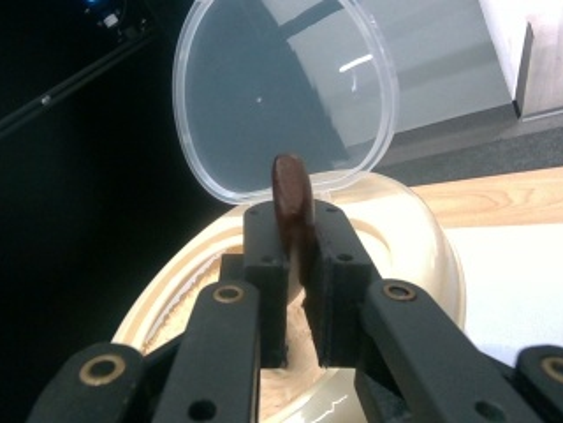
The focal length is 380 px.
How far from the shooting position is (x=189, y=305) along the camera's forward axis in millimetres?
238

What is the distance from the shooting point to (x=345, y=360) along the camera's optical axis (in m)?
0.082

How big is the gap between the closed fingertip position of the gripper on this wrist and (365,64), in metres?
0.099

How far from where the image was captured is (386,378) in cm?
7.1

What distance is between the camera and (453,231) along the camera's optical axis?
1.210 feet

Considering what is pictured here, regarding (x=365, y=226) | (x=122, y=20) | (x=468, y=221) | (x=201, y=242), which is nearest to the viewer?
(x=365, y=226)

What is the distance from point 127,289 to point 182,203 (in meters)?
0.358

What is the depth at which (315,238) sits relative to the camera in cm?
8.9

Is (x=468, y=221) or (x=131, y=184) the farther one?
(x=131, y=184)

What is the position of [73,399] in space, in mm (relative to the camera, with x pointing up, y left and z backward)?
(-25, 28, -50)

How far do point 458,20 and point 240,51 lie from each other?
5.251 feet

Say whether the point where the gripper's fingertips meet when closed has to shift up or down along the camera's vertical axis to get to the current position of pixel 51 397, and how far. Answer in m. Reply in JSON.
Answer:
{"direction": "down", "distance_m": 0.019}

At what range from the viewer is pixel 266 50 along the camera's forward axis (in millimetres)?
210

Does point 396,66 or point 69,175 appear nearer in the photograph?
point 69,175

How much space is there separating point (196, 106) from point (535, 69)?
81.74 inches

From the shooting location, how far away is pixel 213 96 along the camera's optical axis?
249 mm

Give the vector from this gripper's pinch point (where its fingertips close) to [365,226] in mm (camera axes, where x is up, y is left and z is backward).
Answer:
(-1, -38, -73)

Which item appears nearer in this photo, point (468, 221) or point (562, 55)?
point (468, 221)

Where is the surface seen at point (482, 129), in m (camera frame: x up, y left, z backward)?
(0.353, -0.864, -1.700)

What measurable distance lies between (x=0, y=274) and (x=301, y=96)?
1.103 m

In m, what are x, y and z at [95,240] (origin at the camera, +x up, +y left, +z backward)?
(-0.091, 0.581, -1.158)

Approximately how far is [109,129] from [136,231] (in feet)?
1.130

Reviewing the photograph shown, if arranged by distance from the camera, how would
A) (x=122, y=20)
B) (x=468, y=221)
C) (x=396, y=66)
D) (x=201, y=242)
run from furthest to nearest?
(x=396, y=66)
(x=122, y=20)
(x=468, y=221)
(x=201, y=242)

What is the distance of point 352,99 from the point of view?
18.4 centimetres

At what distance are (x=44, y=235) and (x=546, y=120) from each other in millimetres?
1819

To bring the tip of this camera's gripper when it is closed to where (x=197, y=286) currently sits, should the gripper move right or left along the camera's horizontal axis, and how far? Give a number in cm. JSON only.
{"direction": "left", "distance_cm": 5.7}

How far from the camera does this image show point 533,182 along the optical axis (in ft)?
1.279
